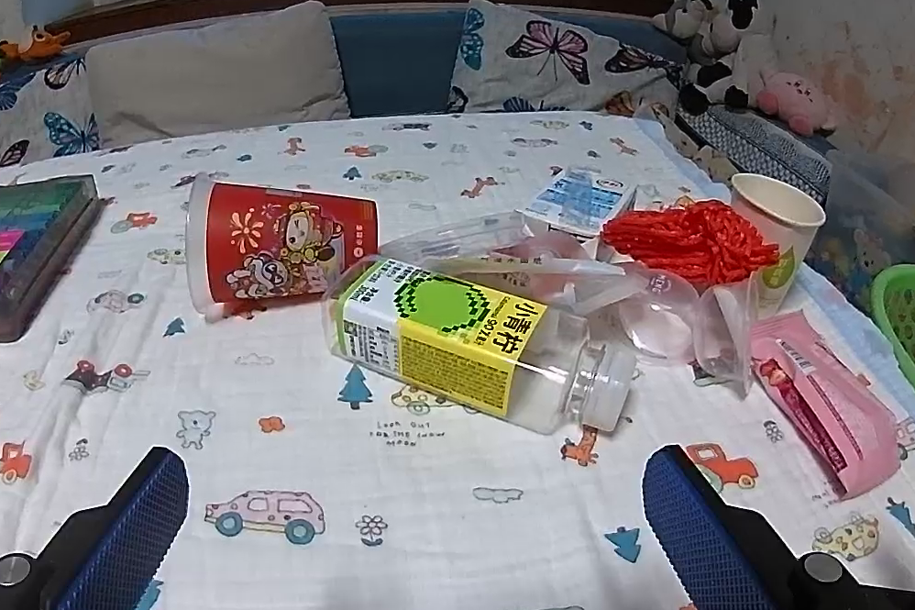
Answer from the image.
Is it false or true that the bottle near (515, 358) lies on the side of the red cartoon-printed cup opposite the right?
false
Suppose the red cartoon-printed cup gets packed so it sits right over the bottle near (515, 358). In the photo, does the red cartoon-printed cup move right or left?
right
